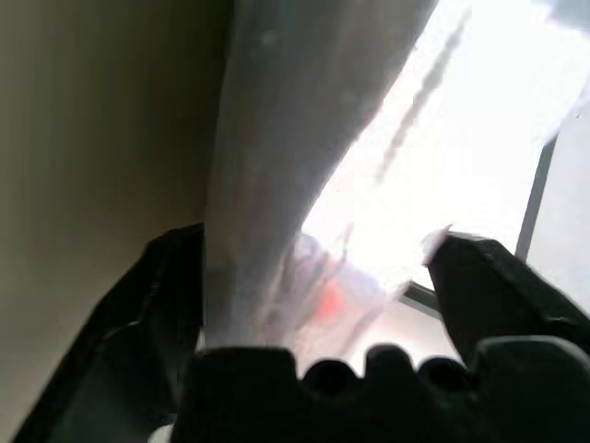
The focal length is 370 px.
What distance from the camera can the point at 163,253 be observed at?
7.1 centimetres

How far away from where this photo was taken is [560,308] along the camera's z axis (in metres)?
0.061

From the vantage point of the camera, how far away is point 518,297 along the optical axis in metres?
0.067

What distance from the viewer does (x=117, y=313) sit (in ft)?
0.202

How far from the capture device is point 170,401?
0.071m

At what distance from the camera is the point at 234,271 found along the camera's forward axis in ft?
0.238

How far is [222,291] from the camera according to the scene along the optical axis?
0.242ft

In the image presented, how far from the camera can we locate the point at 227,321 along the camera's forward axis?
0.077 metres

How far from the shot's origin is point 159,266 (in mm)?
69
